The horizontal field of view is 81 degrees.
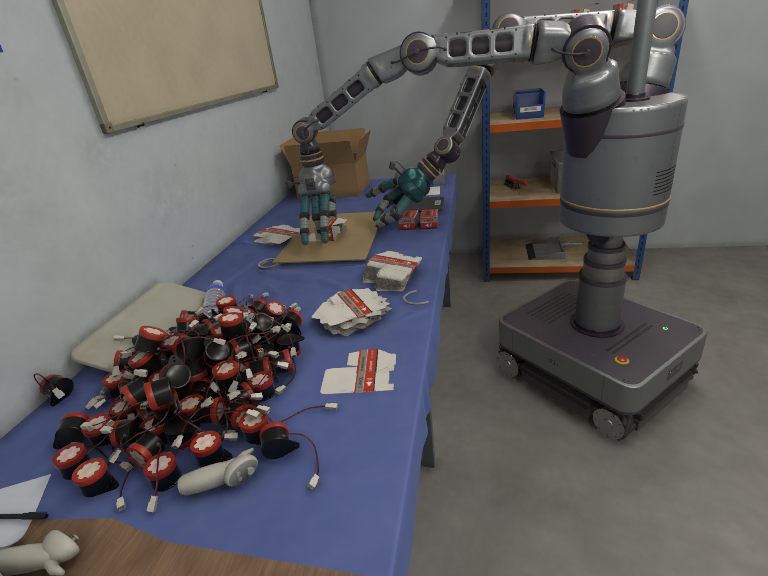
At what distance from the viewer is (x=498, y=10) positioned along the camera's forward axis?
2.54m

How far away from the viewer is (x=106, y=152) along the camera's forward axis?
121.7cm

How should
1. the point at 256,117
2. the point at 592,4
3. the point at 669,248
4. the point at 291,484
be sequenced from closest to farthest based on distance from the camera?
the point at 291,484 < the point at 256,117 < the point at 592,4 < the point at 669,248

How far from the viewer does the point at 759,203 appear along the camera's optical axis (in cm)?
277.3

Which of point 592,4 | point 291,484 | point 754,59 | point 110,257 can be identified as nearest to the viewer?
point 291,484

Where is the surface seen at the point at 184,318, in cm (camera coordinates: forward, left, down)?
(110.1, 48.5, 7.4)

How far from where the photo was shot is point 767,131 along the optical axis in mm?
2585

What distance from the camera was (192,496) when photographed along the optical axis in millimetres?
762

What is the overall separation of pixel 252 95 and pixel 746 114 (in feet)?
8.85

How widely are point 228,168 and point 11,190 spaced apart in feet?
2.95

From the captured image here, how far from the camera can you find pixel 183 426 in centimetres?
85.3

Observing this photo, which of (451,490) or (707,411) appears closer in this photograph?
(451,490)

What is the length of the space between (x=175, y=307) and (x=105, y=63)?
67.7cm

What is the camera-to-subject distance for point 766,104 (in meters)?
2.52

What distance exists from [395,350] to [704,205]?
2.74 m

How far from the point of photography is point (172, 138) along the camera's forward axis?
148.0 cm

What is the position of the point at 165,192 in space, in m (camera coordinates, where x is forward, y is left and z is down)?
(1.444, 0.698, -0.305)

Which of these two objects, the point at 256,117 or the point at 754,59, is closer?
the point at 256,117

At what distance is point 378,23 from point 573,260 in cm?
183.8

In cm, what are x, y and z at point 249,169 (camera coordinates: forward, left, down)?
(197.3, 58.7, -51.7)

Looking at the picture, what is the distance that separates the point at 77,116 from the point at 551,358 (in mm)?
1715

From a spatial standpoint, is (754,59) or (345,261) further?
(754,59)

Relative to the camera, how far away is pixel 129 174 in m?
1.30
